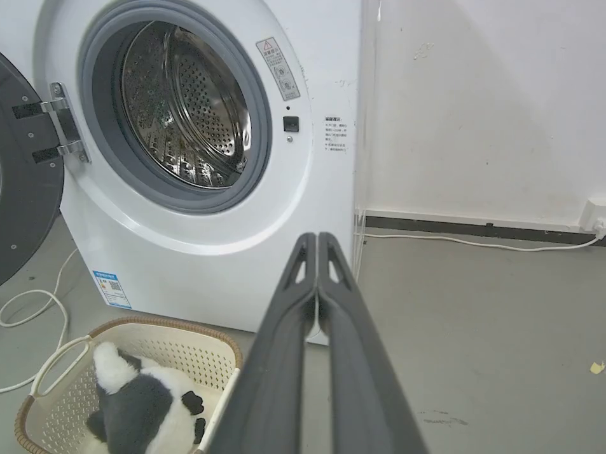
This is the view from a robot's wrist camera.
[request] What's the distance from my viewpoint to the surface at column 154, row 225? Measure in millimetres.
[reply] ~615 mm
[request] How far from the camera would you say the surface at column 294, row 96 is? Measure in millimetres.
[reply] ~421 mm
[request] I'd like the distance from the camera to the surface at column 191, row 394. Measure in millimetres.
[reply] ~486 mm
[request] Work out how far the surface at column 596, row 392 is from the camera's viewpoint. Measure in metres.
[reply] ~0.552 m
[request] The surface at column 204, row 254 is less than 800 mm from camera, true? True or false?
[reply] True
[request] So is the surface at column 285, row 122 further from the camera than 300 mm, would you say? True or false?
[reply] True
